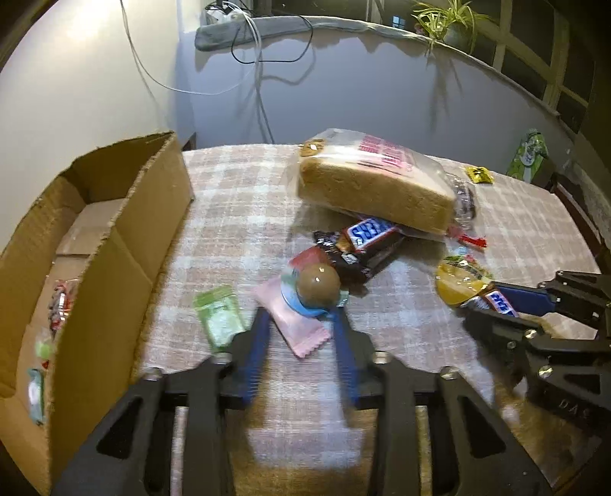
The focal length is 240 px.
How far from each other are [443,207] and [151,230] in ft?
0.580

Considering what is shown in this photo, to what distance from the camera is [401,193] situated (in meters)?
0.128

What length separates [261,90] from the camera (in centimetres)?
49.9

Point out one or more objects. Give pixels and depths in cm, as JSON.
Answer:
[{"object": "cardboard box", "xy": [126, 244], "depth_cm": 9.6}, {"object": "pink wrapped candy", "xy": [294, 319], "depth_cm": 12.1}, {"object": "green packet", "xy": [220, 322], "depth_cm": 12.0}, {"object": "bagged bread loaf", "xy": [374, 183], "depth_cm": 13.0}, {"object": "blue wrapper", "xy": [317, 284], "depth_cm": 11.9}]

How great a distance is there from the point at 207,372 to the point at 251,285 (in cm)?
7.3

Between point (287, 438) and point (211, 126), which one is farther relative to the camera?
point (211, 126)

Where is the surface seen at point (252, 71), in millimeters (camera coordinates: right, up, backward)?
(-126, 462, -453)

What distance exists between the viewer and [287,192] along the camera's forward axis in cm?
19.0

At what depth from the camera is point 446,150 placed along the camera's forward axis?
0.604 meters

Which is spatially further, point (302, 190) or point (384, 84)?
point (384, 84)

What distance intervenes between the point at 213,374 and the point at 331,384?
61 millimetres

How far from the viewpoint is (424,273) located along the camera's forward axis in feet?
0.475

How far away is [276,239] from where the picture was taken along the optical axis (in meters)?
0.159

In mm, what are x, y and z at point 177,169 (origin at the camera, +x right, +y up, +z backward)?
(-92, 62, -149)

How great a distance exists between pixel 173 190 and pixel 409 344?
0.183m

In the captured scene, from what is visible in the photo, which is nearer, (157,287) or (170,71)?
(157,287)

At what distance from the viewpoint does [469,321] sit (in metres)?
0.114

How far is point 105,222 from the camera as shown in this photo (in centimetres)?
16.3
